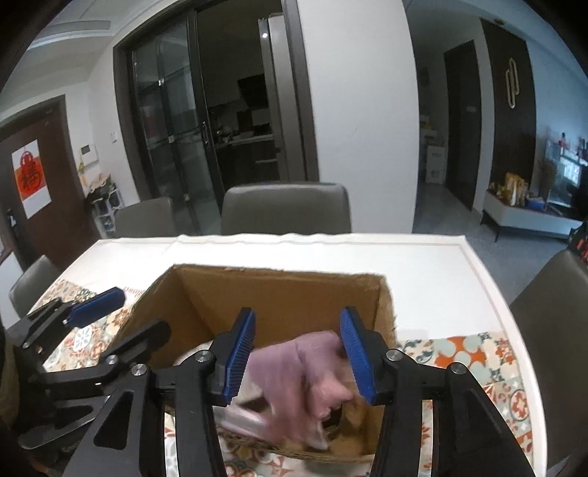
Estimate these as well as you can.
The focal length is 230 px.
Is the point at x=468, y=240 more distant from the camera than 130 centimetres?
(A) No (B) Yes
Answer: B
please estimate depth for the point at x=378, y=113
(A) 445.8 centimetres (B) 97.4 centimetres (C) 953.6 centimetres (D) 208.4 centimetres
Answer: B
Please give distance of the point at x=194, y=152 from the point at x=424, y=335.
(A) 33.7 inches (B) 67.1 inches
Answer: B
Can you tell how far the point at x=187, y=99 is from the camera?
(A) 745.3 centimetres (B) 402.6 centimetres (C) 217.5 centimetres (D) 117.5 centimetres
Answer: D
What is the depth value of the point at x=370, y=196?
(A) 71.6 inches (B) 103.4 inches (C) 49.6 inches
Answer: C
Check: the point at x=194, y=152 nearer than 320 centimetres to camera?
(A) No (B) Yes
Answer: B
